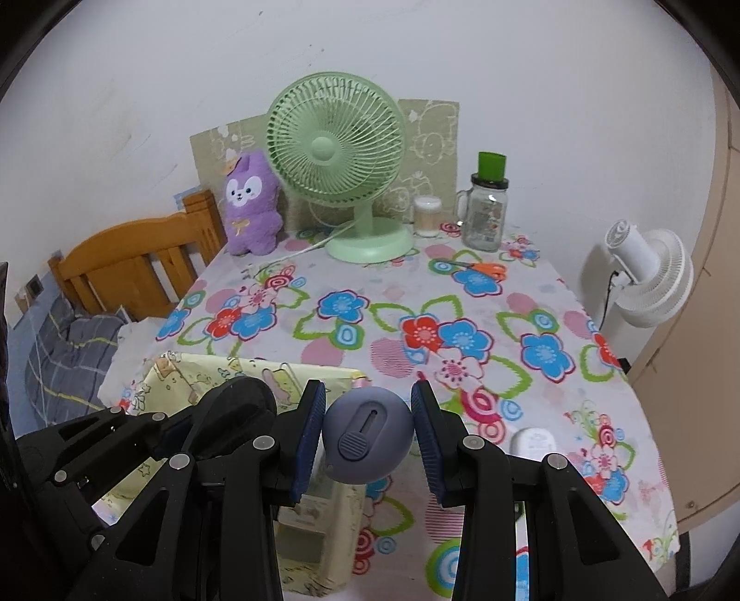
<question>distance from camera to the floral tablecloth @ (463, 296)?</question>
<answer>40.7 cm</answer>
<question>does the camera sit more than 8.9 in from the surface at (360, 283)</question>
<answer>yes</answer>
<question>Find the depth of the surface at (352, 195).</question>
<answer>40.2 cm</answer>
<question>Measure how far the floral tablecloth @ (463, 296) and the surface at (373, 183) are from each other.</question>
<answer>21.1 cm</answer>
